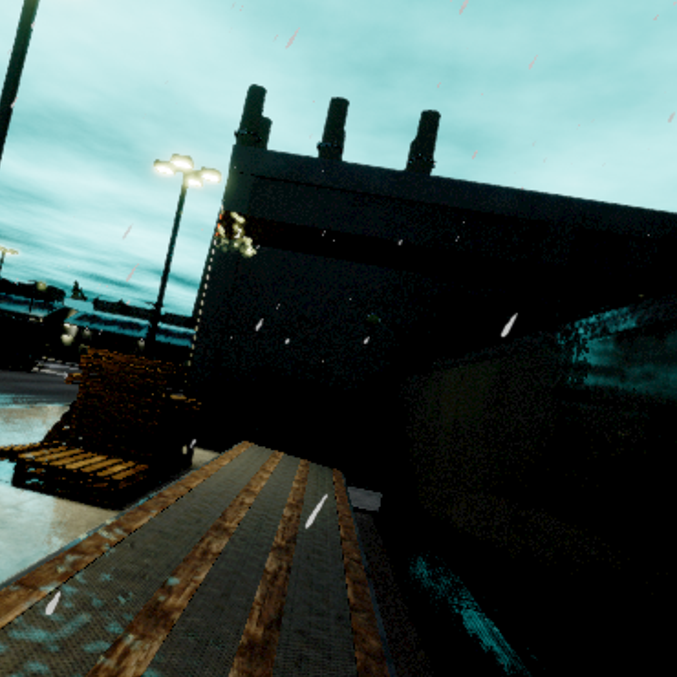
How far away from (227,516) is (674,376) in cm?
382

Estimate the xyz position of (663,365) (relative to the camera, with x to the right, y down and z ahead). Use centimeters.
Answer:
(193, 16, 387)

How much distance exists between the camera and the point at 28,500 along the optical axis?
9196mm

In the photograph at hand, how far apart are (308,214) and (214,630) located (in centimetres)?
1888

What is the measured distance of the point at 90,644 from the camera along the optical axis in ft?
8.40

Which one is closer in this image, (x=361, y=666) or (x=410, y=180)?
(x=361, y=666)

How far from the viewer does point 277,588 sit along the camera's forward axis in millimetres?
4083

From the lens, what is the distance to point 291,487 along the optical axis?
8252 millimetres

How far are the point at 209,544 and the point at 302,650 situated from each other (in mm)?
1491

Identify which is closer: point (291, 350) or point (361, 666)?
point (361, 666)

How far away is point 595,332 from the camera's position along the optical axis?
486 centimetres

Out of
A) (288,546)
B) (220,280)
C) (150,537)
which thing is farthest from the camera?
(220,280)

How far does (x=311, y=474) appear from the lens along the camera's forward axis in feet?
33.6

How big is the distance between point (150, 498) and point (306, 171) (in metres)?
17.3

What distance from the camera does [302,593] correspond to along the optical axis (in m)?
4.19

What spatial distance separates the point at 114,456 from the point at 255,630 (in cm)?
971

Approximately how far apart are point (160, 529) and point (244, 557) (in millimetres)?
703

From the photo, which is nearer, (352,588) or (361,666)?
(361,666)

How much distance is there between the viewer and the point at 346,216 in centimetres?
2108

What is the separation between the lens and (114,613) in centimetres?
292

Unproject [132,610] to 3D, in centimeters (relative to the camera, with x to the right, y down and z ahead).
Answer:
(-112, 146, 303)

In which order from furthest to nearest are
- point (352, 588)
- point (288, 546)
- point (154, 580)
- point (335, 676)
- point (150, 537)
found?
point (288, 546)
point (352, 588)
point (150, 537)
point (154, 580)
point (335, 676)

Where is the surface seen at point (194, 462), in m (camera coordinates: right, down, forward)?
(-4.32, 3.64, 16.81)
